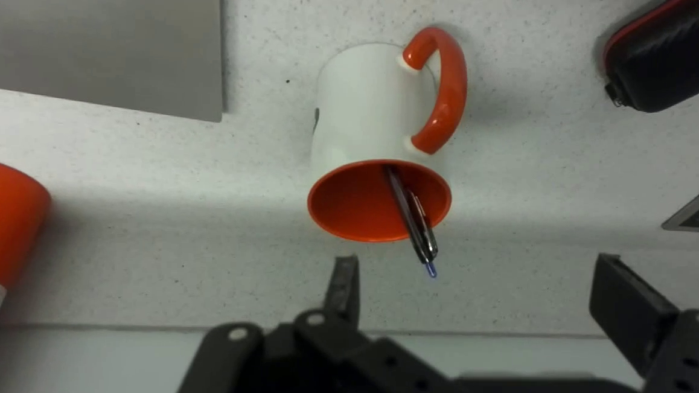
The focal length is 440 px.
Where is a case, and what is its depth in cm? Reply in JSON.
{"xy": [682, 57], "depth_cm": 25.4}
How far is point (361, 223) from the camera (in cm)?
28.7
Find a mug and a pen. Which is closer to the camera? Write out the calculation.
Mug: at (362, 108), depth ≈ 24.1 cm
Pen: at (412, 222), depth ≈ 26.9 cm
Comparison: 24.1 < 26.9
Closer: mug
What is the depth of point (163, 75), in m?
0.274
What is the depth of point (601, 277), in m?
0.154
